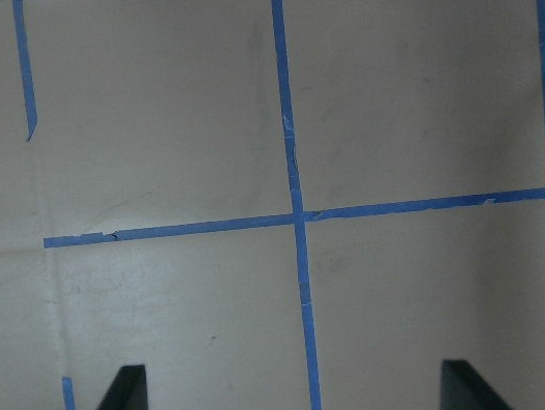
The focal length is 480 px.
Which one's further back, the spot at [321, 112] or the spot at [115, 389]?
the spot at [321, 112]

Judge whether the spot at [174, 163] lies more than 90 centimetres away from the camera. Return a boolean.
false

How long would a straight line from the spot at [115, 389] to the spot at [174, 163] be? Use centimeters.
~34.3 centimetres

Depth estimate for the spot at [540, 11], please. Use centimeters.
~43.6 centimetres

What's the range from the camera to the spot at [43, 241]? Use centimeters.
~46.4 centimetres

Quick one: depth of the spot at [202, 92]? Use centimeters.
~44.7 centimetres

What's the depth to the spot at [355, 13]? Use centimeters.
~43.8 centimetres

